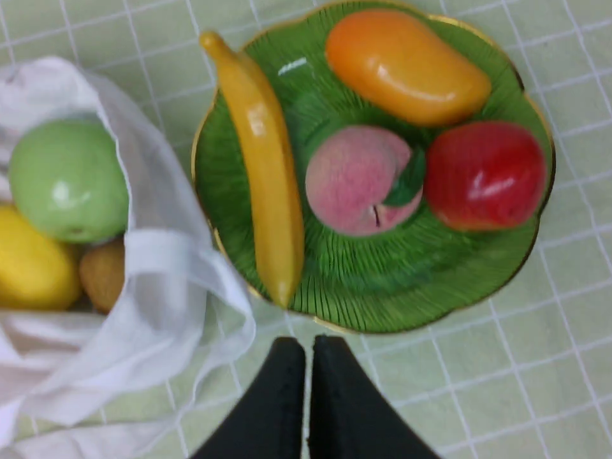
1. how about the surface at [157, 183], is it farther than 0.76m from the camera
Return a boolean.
false
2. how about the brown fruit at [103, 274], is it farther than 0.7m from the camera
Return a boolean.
false
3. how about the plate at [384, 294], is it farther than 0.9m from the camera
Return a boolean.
false
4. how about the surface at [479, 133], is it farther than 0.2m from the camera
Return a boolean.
true
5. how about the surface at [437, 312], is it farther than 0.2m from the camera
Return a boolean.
true
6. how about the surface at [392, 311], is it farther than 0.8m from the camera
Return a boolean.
false
